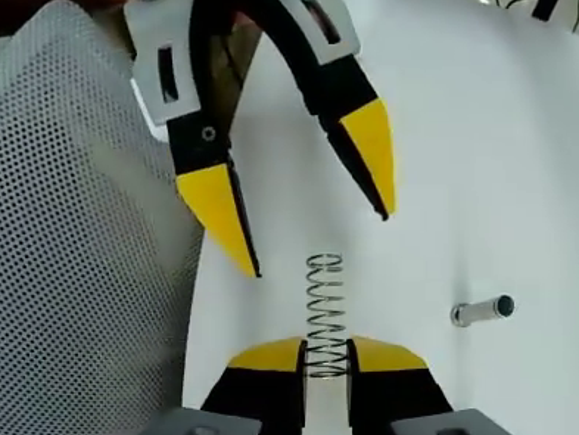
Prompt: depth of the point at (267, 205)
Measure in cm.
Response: The depth is 22.3 cm.

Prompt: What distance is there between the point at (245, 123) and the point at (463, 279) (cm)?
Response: Around 21.0 cm, point to point.

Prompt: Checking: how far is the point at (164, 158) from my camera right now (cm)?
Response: Estimated at 21.8 cm.

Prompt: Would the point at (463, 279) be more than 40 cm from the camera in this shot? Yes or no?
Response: No.

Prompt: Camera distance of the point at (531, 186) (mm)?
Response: The depth is 202 mm.

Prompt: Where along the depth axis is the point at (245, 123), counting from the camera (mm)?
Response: Roughly 254 mm from the viewpoint.

